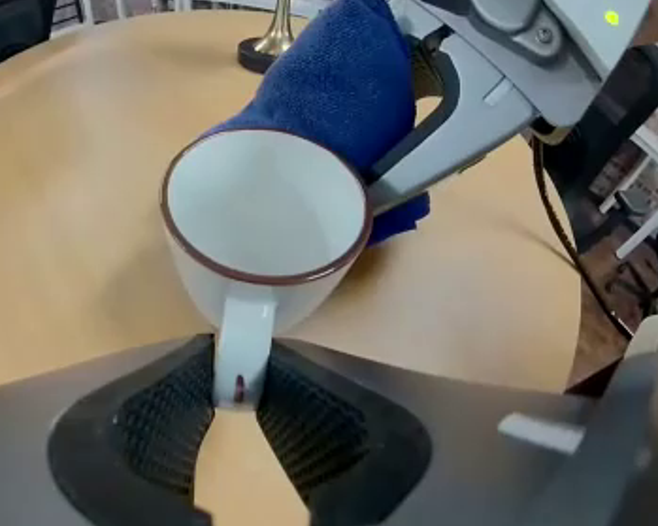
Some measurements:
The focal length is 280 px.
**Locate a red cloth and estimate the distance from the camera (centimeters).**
no red cloth visible

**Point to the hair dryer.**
not in this picture

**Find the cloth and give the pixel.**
column 336, row 85

